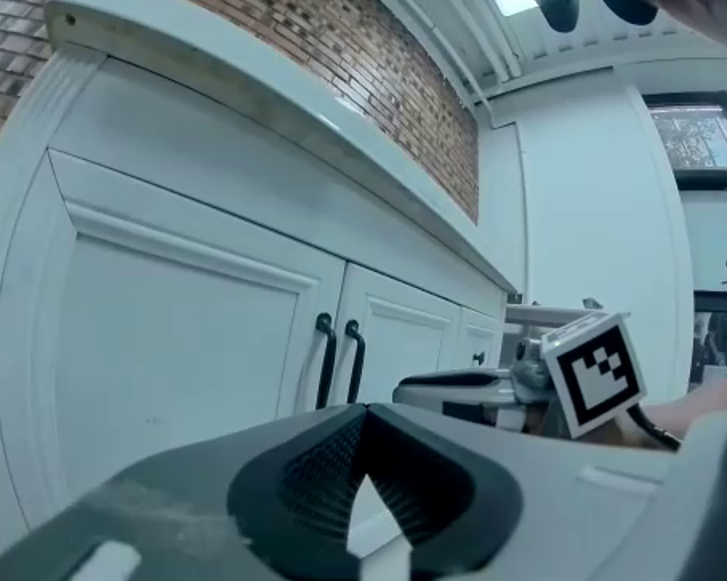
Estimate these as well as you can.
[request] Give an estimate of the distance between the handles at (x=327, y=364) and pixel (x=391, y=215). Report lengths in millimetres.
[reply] About 209 mm, straight-line.
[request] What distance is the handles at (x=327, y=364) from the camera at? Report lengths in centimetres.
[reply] Maybe 23.5 cm.
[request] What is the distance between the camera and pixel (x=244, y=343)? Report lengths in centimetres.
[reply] Depth: 19.6 cm.
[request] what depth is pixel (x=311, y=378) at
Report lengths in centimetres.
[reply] The depth is 24.5 cm.
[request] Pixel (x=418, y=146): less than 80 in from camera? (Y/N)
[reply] Y
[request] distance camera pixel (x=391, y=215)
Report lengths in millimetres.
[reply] Close to 319 mm.
